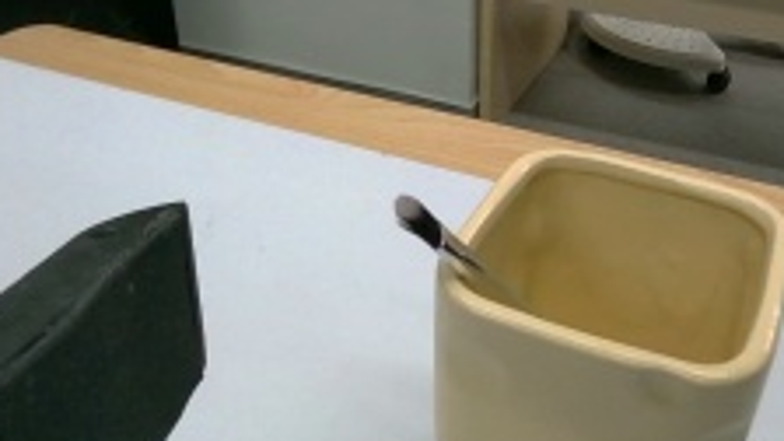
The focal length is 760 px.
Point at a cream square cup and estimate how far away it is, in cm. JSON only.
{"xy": [596, 383], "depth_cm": 17.0}
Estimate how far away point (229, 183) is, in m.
0.418
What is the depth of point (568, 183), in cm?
23.9
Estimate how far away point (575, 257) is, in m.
0.254
